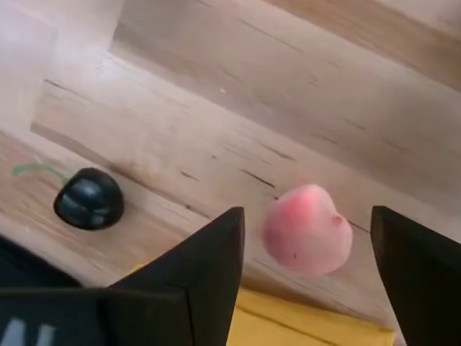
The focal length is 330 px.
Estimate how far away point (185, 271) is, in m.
0.064
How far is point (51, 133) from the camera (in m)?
0.144
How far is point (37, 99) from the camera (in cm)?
14.2
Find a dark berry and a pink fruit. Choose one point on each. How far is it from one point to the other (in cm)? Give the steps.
Dark berry: pixel (89, 199), depth ≈ 12.8 cm
Pink fruit: pixel (306, 230), depth ≈ 12.0 cm
Offset across the image ≈ 8.5 cm
Depth offset = 12.8 − 12.0 = 0.8 cm
Straight-line distance = √(offset across the image² + depth offset²) = √(8.5² + 0.8²) = 8.5 cm
